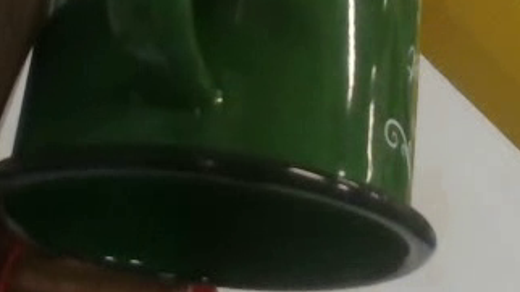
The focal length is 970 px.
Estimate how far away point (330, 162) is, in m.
0.160
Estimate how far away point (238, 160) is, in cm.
15.3
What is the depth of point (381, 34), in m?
0.175
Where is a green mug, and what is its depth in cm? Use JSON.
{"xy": [217, 126], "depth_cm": 15.5}
